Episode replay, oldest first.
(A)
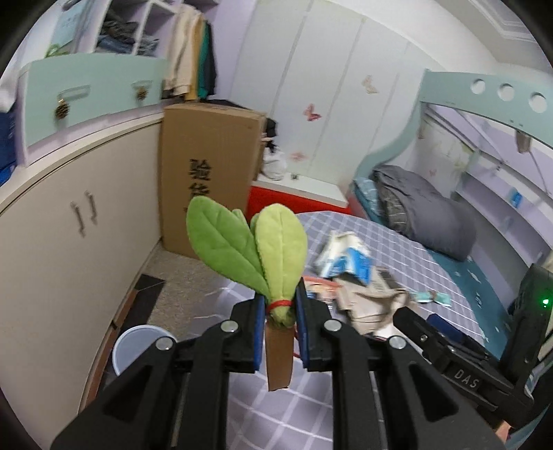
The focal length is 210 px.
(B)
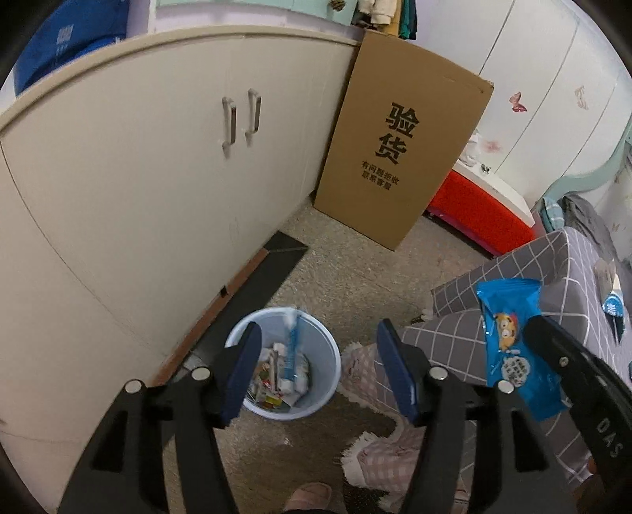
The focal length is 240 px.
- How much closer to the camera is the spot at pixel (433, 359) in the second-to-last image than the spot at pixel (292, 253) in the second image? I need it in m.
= 0.862
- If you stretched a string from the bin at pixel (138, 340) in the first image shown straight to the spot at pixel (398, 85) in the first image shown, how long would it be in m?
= 2.155
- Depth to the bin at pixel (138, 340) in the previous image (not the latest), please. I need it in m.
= 0.555
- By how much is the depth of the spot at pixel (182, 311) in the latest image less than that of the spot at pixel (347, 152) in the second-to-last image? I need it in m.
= 0.960
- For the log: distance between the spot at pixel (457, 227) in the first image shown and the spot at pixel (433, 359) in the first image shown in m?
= 1.476
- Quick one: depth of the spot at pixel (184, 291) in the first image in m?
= 1.000
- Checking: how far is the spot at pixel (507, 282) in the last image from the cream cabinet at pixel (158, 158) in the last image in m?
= 0.424
